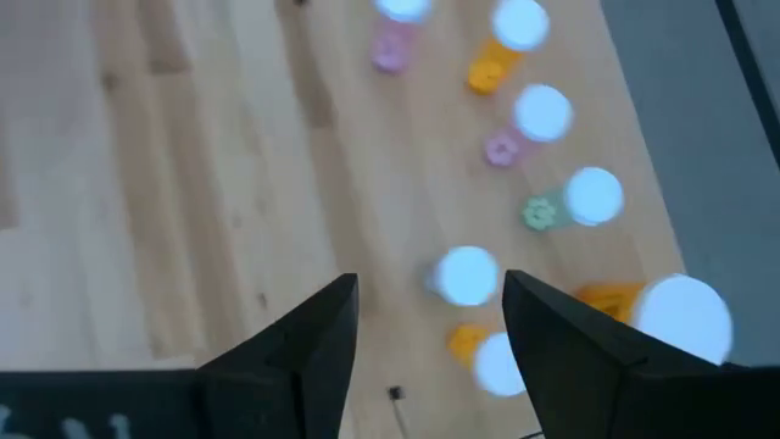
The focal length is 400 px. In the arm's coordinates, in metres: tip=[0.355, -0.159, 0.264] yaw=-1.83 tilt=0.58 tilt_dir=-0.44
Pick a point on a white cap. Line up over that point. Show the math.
White cap: at (680, 310)
Where the gripper would land: (388, 298)
Offset right in the picture ≈ 0.124 m
Offset up in the picture ≈ -0.006 m
Picture right, in the arm's axes = (cos(yaw), sin(yaw)) = (cos(-1.83), sin(-1.83)) = (-0.256, -0.967)
Picture up, in the arm's axes = (-sin(yaw), cos(yaw)) = (0.967, -0.256)
Move = offset right × picture right + offset up × picture up = 0.124 × (-0.256, -0.967) + (-0.006) × (0.967, -0.256) = (-0.038, -0.118) m
Target = tip + move = (0.355, -0.159) + (-0.038, -0.118) = (0.317, -0.277) m
Distance to move = √((-0.038)² + (-0.118)²) = 0.124 m
Lined up to begin with (within 0.02 m)? 0.124 ≥ 0.02, so no
